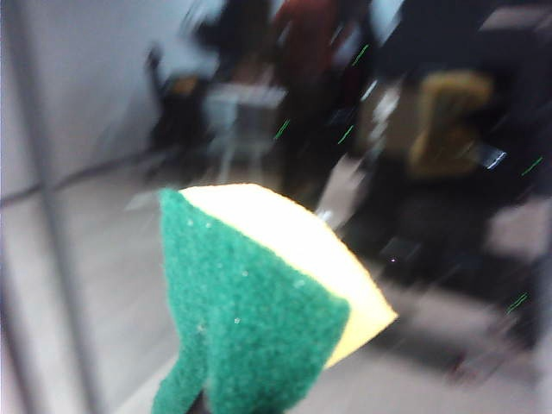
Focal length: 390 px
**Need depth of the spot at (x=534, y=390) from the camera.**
0.80 m

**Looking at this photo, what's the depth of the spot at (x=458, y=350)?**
0.88 m

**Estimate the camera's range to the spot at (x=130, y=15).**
3.36 m

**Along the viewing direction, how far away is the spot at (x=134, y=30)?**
3.43 m

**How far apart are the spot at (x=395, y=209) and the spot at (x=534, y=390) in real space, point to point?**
0.69 m

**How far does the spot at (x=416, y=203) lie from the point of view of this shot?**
1.40 m

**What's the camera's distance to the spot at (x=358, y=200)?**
1.43 m

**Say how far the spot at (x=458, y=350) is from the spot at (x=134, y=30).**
3.56 m

